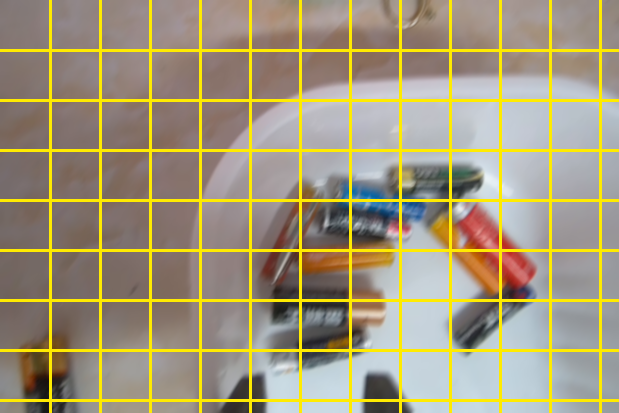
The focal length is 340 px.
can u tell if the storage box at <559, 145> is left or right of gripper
Right
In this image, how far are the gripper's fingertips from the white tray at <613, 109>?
0.137 m
